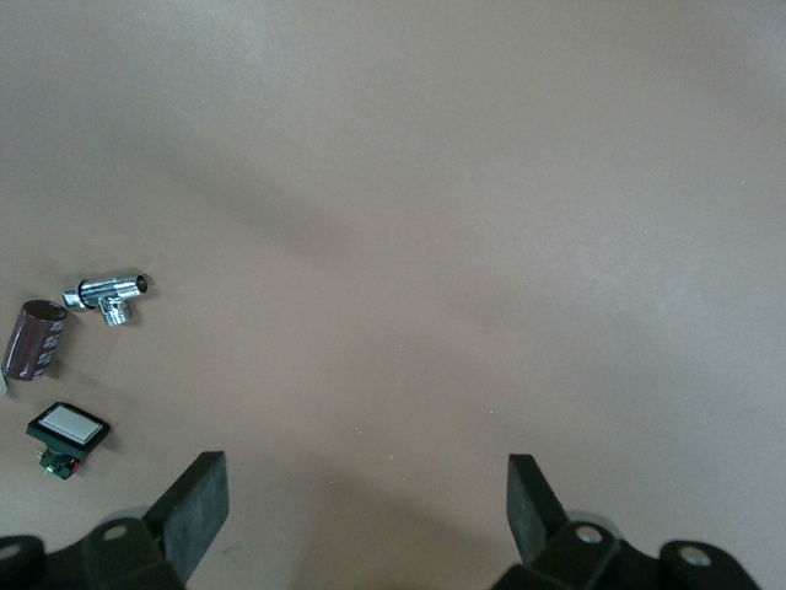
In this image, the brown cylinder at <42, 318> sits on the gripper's left.
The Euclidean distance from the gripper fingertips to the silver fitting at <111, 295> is 30 centimetres.
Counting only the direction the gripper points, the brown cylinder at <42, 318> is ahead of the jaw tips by 20 centimetres.
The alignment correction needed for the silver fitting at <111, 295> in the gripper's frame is 21 centimetres left and 5 centimetres up.
